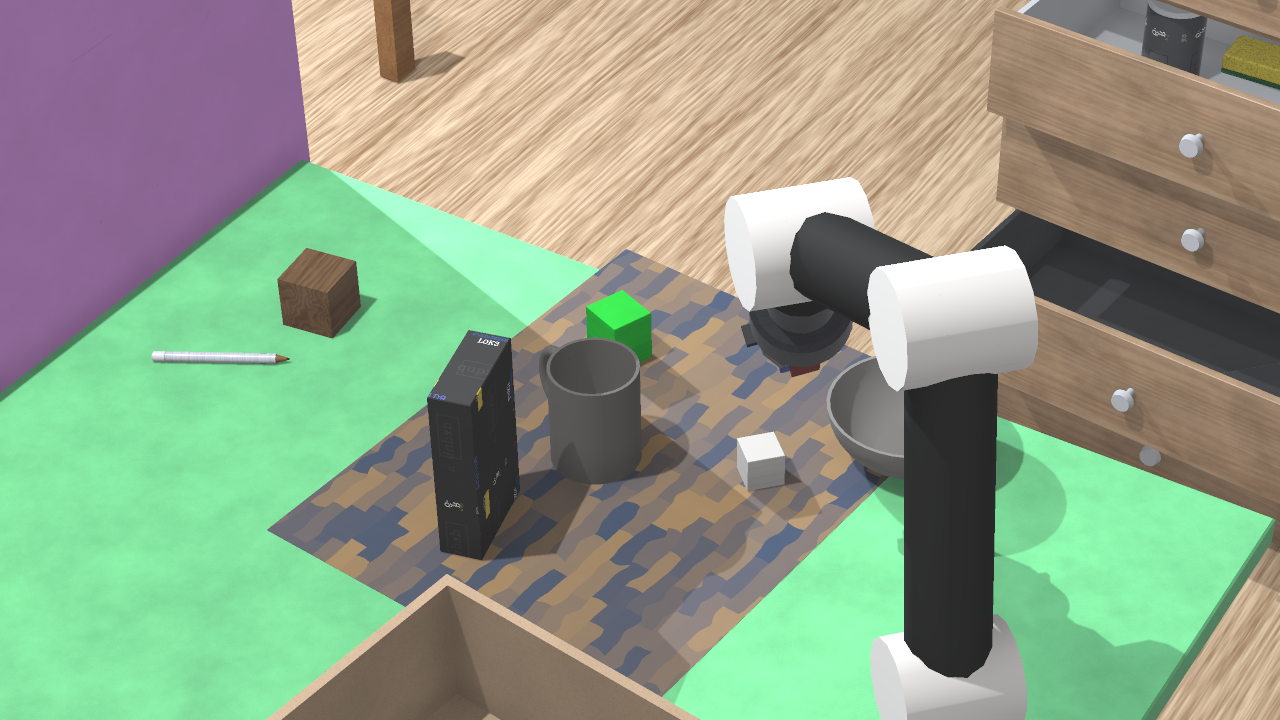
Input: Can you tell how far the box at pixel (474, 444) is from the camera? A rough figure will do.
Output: Depth: 206 cm.
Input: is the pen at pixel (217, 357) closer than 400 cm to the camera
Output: yes
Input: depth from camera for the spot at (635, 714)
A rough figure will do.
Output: It's about 187 cm away.
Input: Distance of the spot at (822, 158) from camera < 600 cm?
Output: yes
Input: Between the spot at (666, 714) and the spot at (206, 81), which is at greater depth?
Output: The farther one is the spot at (206, 81).
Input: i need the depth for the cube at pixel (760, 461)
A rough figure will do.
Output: About 219 cm from the camera.
